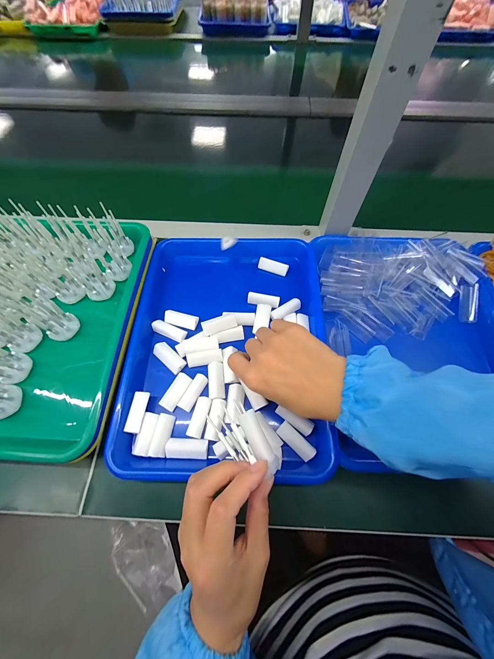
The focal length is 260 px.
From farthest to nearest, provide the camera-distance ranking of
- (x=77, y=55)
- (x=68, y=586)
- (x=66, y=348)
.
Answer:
(x=77, y=55) → (x=68, y=586) → (x=66, y=348)

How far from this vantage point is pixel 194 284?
40.5 centimetres

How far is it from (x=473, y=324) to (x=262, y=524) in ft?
1.224

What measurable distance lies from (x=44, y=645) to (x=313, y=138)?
177.8 cm

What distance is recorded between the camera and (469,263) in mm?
362

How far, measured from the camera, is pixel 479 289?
1.170 feet

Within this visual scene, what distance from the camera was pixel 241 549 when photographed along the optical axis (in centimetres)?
20.3

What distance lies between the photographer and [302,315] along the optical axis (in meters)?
0.351

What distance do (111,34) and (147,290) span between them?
105.6 centimetres

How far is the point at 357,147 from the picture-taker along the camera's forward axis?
0.305 meters

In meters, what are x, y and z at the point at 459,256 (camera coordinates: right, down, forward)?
(0.306, -0.106, 0.368)

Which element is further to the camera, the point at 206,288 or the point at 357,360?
the point at 206,288

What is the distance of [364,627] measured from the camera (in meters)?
0.274

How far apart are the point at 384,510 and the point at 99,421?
1.062 feet

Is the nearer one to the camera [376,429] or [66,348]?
[376,429]

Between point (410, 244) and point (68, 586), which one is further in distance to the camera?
point (68, 586)

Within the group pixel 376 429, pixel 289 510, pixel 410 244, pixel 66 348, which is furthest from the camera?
pixel 410 244

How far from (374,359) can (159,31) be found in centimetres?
123.7

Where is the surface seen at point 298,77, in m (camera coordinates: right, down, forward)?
(0.178, -0.883, 0.894)

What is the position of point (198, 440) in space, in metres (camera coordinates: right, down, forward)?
(-0.056, 0.127, 0.293)

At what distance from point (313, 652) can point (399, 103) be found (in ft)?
1.896

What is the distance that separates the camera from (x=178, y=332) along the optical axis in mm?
351

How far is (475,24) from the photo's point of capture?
0.782 meters
